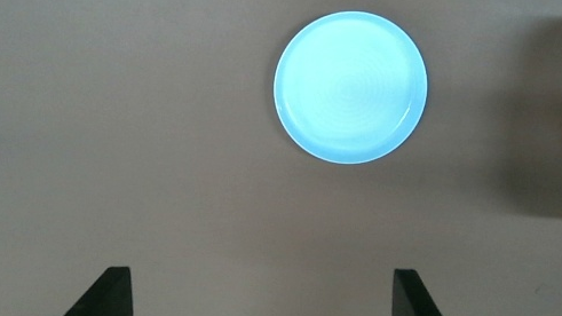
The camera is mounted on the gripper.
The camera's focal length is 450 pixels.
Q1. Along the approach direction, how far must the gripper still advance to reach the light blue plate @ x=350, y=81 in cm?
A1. 39.6

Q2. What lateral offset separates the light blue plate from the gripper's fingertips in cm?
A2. 8.5 right

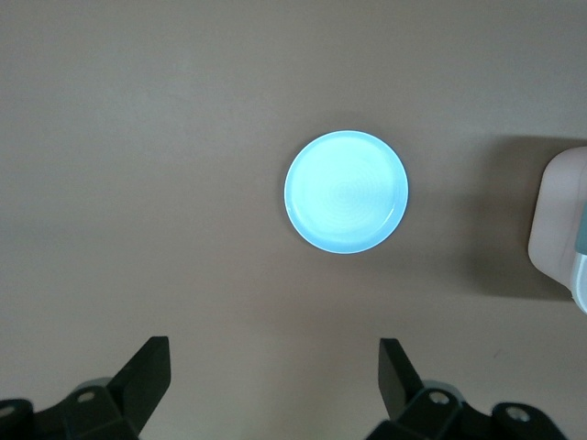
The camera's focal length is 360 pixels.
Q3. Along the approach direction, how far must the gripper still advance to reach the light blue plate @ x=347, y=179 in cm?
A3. 39.1

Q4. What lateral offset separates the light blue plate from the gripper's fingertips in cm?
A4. 8.7 right

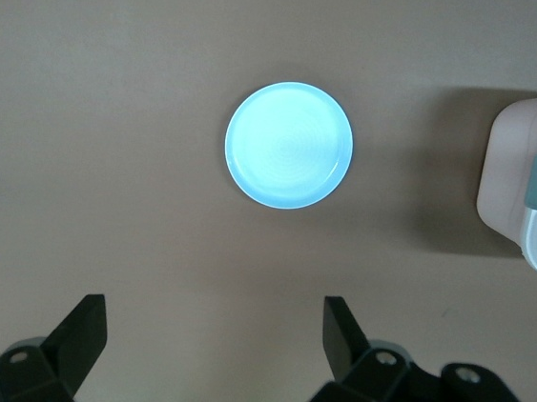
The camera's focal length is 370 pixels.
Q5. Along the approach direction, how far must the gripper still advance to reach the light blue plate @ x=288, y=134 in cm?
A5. 39.5

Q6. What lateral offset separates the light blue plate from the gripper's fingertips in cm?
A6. 8.5 right

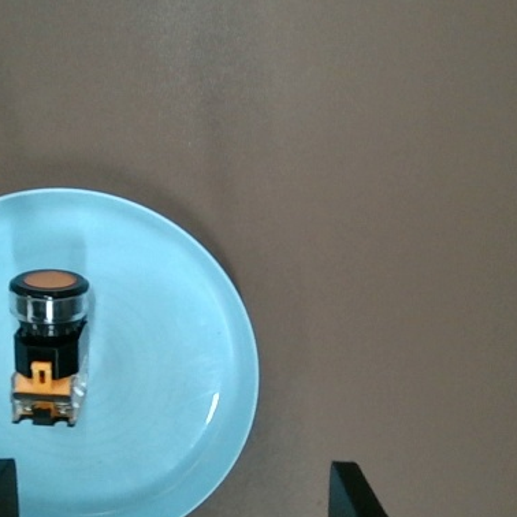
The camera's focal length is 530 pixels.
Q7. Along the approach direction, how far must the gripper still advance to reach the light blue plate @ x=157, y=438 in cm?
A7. 11.5

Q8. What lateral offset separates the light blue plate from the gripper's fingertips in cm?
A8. 1.6 left

